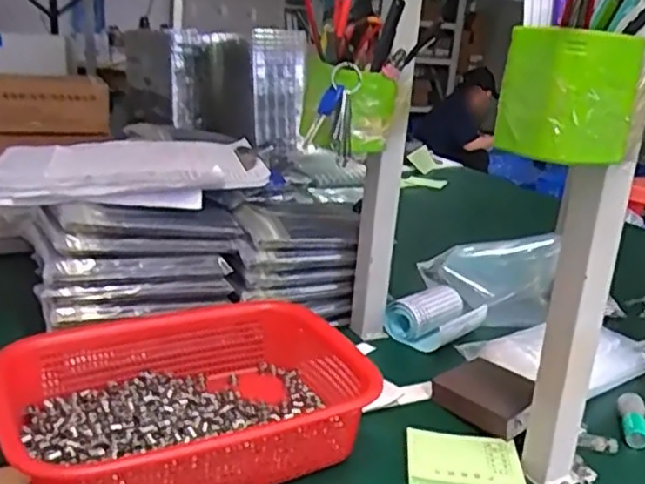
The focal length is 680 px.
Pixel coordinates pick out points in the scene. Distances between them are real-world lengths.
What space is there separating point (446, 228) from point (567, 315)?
4.319 ft

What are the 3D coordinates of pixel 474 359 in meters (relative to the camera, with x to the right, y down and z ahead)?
(0.163, 0.126, 0.723)

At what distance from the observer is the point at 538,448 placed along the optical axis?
568 mm

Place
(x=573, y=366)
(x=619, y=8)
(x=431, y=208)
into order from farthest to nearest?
(x=431, y=208) > (x=573, y=366) > (x=619, y=8)

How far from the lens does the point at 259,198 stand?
2.989ft

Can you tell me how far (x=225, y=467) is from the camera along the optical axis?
0.499m

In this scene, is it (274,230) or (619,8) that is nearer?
(619,8)

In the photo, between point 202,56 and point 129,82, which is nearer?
point 202,56

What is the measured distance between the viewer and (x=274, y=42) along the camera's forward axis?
1.977 meters

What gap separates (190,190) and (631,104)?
0.467 metres

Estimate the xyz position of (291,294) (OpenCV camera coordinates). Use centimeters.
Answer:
(-3.7, 6.2, 80.4)

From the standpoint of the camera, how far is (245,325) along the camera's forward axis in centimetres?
69.2

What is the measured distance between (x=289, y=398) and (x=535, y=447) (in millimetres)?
224

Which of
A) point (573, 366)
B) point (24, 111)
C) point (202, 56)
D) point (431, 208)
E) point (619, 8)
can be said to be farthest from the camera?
point (202, 56)

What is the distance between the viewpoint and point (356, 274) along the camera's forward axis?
0.834m

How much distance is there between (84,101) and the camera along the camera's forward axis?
4.956 ft

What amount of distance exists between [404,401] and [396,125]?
290mm

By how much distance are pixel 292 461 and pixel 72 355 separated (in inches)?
9.09

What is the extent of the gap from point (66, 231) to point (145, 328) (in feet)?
0.440

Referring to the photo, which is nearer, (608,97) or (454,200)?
(608,97)

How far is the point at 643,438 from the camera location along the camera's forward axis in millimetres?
628

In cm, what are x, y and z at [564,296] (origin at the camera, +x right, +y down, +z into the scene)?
(18.8, 4.2, 52.2)

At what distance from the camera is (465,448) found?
59.2cm
